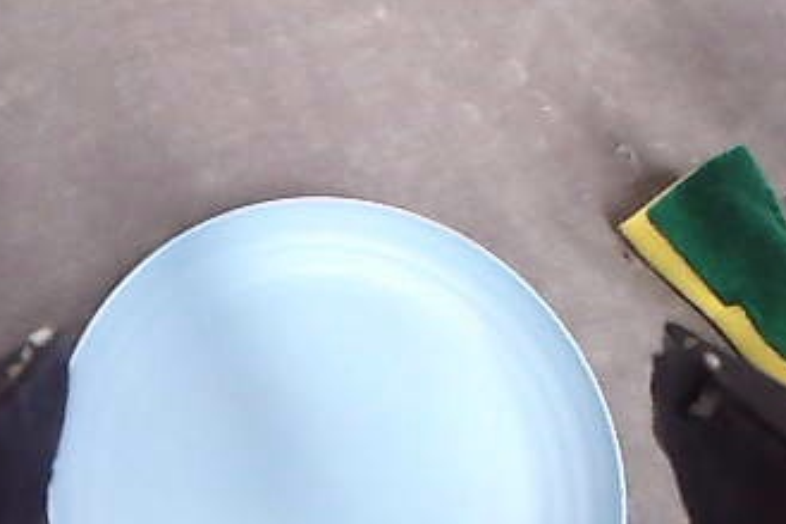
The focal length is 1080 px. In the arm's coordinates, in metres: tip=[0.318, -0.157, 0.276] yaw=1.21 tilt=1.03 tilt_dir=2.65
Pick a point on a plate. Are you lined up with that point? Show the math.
Plate: pixel (333, 467)
Going straight down, the gripper lands: below the image
Error right in the image: about 0.043 m
Error up in the image: about 0.090 m
Image right, in the arm's axes = (cos(yaw), sin(yaw)) = (cos(1.21), sin(1.21)) = (0.353, 0.936)
Image up, in the arm's axes = (-sin(yaw), cos(yaw)) = (-0.936, 0.353)
Move = error right * image right + error up * image up = 0.043 * (0.353, 0.936) + 0.090 * (-0.936, 0.353) = (-0.069, 0.072) m
New position = tip + move = (0.318, -0.157) + (-0.069, 0.072) = (0.249, -0.085) m
Distance to move = sqrt((-0.069)^2 + 0.072^2) = 0.100 m
Lined up (within 0.02 m)? 0.100 >= 0.02, so no
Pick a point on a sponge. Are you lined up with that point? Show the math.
Sponge: pixel (768, 269)
Going straight down, the gripper lands: below the image
Error right in the image: about 0.223 m
Error up in the image: about 0.180 m
Image right, in the arm's axes = (cos(yaw), sin(yaw)) = (cos(1.21), sin(1.21)) = (0.353, 0.936)
Image up, in the arm's axes = (-sin(yaw), cos(yaw)) = (-0.936, 0.353)
Move = error right * image right + error up * image up = 0.223 * (0.353, 0.936) + 0.180 * (-0.936, 0.353) = (-0.090, 0.272) m
New position = tip + move = (0.318, -0.157) + (-0.090, 0.272) = (0.228, 0.115) m
Distance to move = sqrt((-0.090)^2 + 0.272^2) = 0.287 m
Lined up (within 0.02 m)? 0.287 >= 0.02, so no
